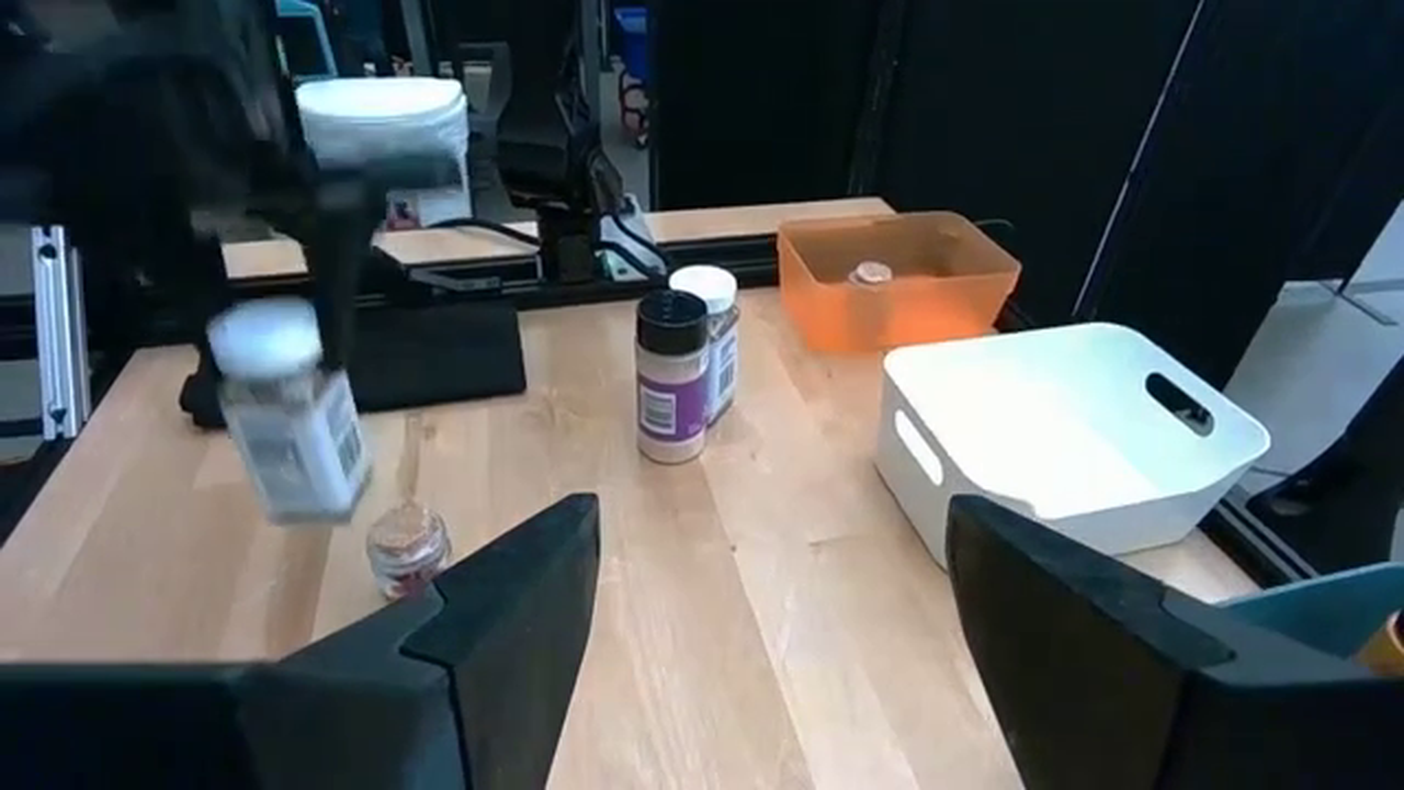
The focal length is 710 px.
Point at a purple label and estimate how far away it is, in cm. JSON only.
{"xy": [670, 402], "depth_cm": 45.6}
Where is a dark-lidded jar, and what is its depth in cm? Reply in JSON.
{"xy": [670, 328], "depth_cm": 42.5}
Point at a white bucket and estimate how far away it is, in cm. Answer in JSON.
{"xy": [1032, 424], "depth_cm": 52.3}
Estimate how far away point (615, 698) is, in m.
0.352
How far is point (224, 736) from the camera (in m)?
0.036
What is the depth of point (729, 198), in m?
1.417
